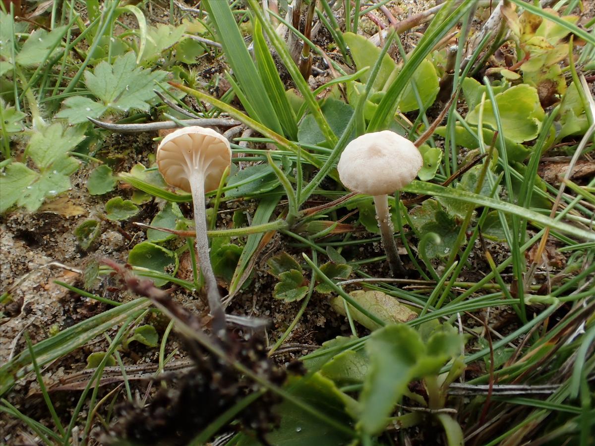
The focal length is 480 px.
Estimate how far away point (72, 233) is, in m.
0.088
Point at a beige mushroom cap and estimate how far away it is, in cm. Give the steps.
Location: (379, 163)
Opposite edges: (338, 170), (420, 155)
Size in the image = √((420 - 338)² + (170 - 155)²) = 83 px
Actual size ≈ 1.2 cm
Distance = focal length · actual size / size in the image = 480 · 1.2 / 83 = 6.9 cm
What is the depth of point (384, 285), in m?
0.080
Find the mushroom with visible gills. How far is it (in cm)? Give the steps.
Location: (198, 178)
Opposite edges: (189, 128), (219, 336)
Size in the image = √((219 - 189)² + (336 - 128)²) = 210 px
Actual size ≈ 3.6 cm
Distance = focal length · actual size / size in the image = 480 · 3.6 / 210 = 8.2 cm
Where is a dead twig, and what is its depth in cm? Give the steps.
Location: (163, 125)
Opposite edges: (89, 120), (240, 122)
Size in the image = √((240 - 89)² + (122 - 120)²) = 151 px
Actual size ≈ 2.9 cm
Distance = focal length · actual size / size in the image = 480 · 2.9 / 151 = 9.2 cm
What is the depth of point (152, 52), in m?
0.104
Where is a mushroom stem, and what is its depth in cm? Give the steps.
Location: (204, 253)
Opposite edges: (193, 173), (219, 337)
Size in the image = √((219 - 193)² + (337 - 173)²) = 166 px
Actual size ≈ 2.6 cm
Distance = focal length · actual size / size in the image = 480 · 2.6 / 166 = 7.5 cm
